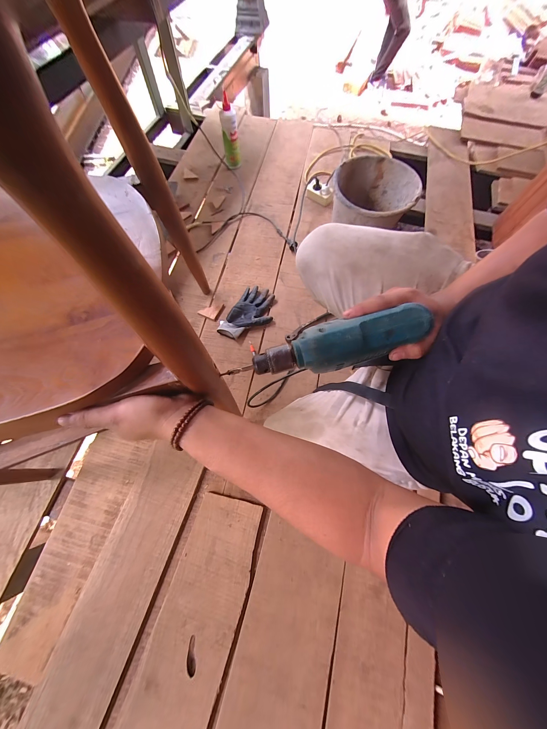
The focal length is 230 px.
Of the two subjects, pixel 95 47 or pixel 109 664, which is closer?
pixel 95 47

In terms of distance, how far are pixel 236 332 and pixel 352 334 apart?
0.519 m

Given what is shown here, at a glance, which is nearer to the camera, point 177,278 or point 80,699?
point 80,699

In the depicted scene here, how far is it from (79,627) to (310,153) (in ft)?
5.673

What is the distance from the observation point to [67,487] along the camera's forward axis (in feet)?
1.966

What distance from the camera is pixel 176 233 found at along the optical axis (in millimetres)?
523

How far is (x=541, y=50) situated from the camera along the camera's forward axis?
1177 mm

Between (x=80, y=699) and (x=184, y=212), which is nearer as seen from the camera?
(x=80, y=699)

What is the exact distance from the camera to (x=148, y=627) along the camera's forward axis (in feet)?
1.612

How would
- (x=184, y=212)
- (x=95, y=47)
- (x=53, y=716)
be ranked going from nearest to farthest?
(x=95, y=47) → (x=53, y=716) → (x=184, y=212)

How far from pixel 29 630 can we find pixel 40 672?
0.077m

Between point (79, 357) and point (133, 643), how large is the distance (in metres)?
0.626

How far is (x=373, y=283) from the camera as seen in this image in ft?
1.285

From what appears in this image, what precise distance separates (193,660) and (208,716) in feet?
0.268

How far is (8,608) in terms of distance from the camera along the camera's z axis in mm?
1025

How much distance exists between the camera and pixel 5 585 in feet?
1.687

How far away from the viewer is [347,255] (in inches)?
15.52

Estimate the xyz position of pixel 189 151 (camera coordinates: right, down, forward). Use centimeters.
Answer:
(-39.3, -99.2, 109.0)

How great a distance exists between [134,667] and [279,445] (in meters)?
0.622

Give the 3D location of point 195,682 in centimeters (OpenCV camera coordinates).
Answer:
(-15.3, 62.1, 45.8)

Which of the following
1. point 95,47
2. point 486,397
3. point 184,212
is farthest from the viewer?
point 184,212

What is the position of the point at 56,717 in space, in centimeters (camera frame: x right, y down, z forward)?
(-39.9, 65.1, 43.2)

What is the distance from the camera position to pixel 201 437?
0.243 metres
